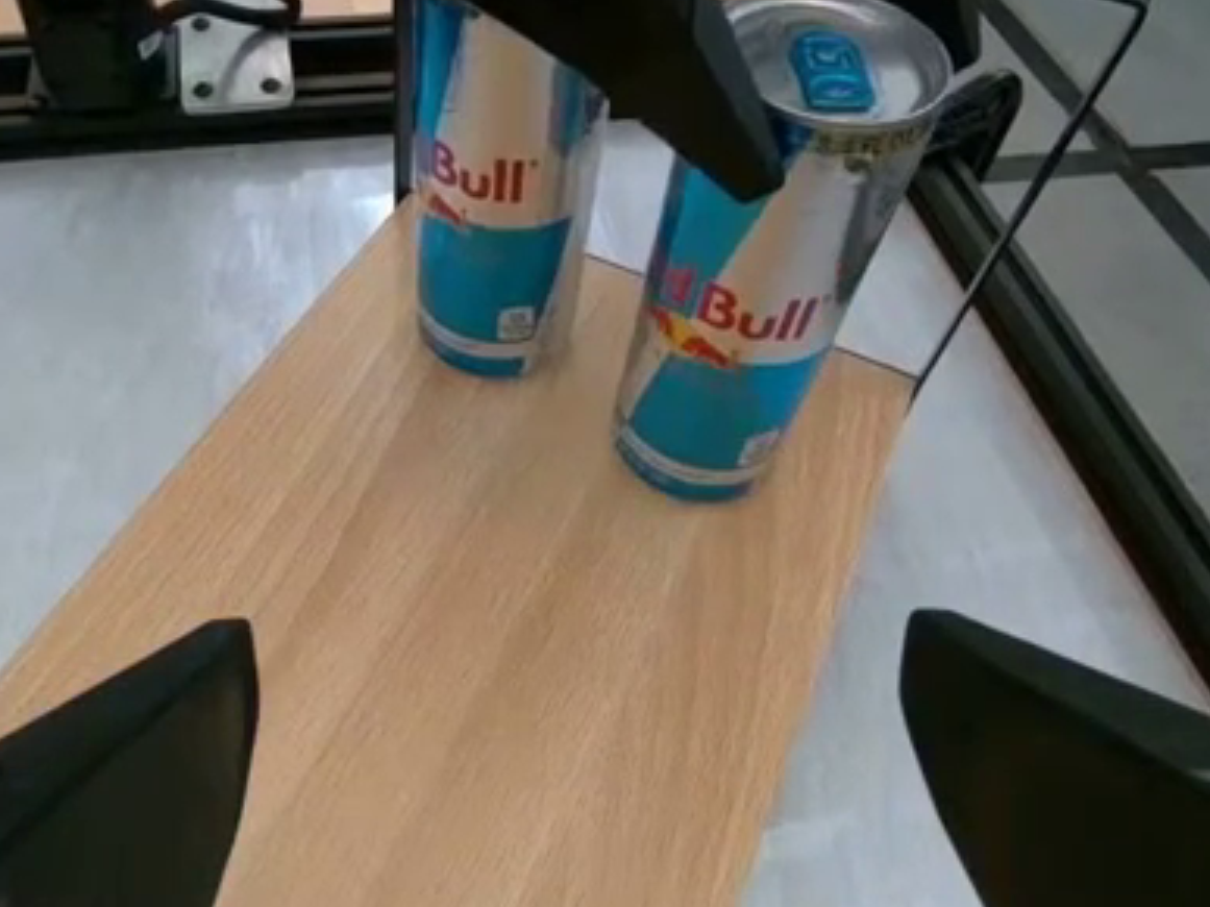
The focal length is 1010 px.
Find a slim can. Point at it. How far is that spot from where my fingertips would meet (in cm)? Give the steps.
Where the fingertips would meet: pixel (575, 678), depth ≈ 10.9 cm
Slim can: pixel (758, 261), depth ≈ 23.0 cm
Forward = object depth − fingertip depth = 23.0 − 10.9 = 12.1 cm
Right of the fingertips ≈ 5.4 cm
Down from the fingertips ≈ -7.5 cm
Distance = √(forward² + right² + down²) = √(12.1² + 5.4² + (-7.5)²) = 15.2 cm
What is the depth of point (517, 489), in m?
0.307
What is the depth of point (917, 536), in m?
0.367
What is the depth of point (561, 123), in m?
0.257
